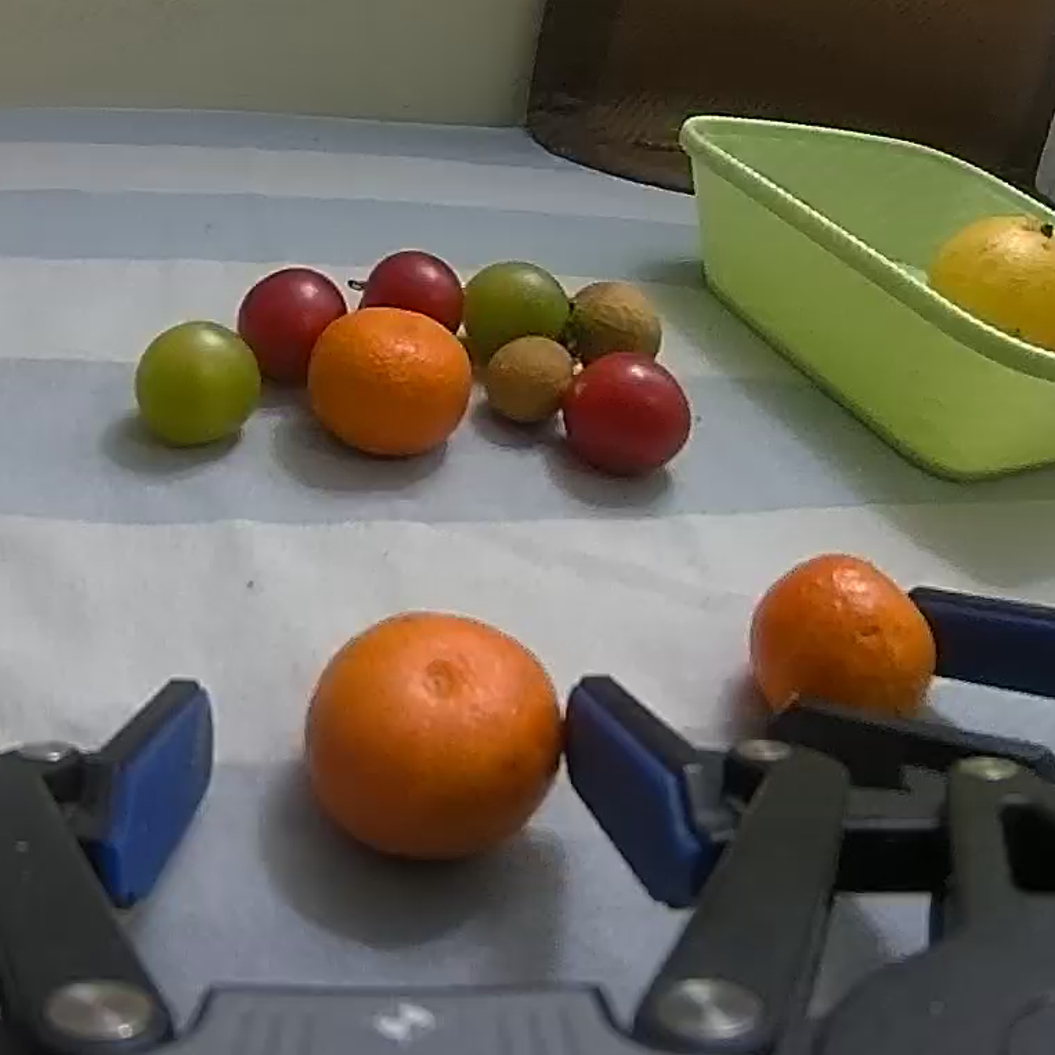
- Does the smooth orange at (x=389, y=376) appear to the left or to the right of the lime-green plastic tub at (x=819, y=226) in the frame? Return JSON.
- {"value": "left"}
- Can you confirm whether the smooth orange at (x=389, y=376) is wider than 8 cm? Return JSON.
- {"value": false}
